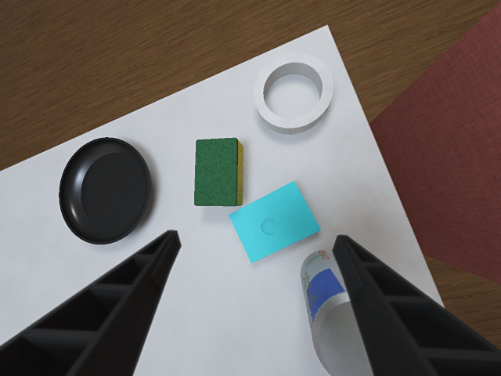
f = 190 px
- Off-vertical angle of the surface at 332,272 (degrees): 0 deg
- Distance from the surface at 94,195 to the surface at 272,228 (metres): 0.302 m
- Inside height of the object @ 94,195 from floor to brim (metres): 0.018 m
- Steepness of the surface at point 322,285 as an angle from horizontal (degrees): 90 deg
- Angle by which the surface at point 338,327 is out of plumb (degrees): 90 deg
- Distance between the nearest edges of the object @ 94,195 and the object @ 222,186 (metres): 0.080 m
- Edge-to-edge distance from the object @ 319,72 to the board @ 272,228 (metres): 0.067 m
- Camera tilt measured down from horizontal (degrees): 79 deg
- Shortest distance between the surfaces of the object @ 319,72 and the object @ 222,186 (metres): 0.045 m
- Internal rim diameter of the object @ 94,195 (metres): 0.160 m
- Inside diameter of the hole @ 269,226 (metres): 0.022 m
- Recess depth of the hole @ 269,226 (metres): 0.004 m
